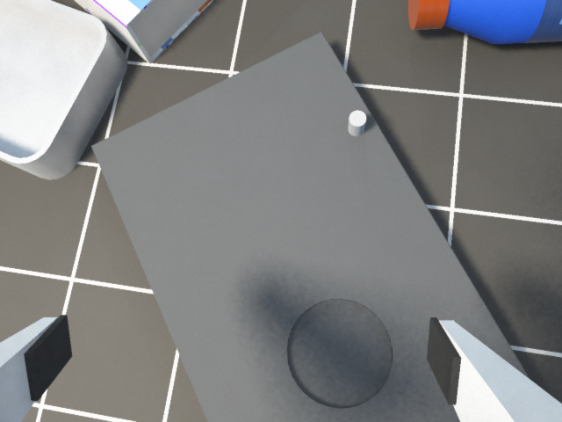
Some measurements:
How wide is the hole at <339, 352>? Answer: 4 centimeters
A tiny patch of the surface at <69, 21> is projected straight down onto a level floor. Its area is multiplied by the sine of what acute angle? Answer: 0 deg
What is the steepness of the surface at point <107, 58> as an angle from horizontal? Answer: 90 deg
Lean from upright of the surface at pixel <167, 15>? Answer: 0 deg
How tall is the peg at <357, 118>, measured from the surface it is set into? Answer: 1 centimeter
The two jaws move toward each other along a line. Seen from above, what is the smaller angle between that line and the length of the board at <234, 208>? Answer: 63 deg
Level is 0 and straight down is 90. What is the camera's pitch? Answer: 76 deg
